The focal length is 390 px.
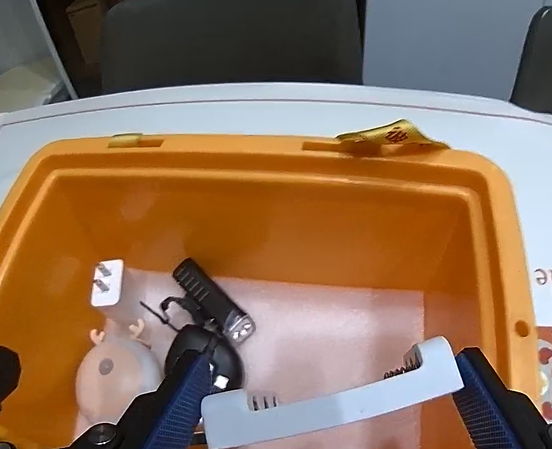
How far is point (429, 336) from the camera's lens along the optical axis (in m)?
0.243

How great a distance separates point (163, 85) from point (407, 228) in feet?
1.474

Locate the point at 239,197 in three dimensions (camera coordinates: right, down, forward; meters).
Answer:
(-0.021, -0.016, 0.225)

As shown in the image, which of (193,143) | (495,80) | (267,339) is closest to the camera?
(193,143)

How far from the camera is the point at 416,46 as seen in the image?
76.1cm

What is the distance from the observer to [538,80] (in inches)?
15.52

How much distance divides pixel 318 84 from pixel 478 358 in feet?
1.437

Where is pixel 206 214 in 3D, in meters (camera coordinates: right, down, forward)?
(-0.044, -0.006, 0.245)

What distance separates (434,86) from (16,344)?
92.0 centimetres

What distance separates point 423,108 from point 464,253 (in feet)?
0.990

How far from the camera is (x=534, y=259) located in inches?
11.76

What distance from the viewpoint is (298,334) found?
0.912 feet

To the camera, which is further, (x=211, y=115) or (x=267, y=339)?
(x=211, y=115)

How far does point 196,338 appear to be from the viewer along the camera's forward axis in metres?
0.252

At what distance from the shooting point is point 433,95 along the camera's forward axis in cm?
44.3

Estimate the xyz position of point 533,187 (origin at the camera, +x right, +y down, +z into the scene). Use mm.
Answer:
(267, -44, 346)

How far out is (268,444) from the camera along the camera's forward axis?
0.774ft

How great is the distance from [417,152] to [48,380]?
0.914ft

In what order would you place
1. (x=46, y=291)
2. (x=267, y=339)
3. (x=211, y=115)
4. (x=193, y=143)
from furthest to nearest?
(x=211, y=115), (x=267, y=339), (x=46, y=291), (x=193, y=143)

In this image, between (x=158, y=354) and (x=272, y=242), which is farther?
(x=158, y=354)

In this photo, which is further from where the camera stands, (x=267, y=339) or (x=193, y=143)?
(x=267, y=339)

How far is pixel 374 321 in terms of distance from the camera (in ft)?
0.896

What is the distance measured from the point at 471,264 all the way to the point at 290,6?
0.428 meters
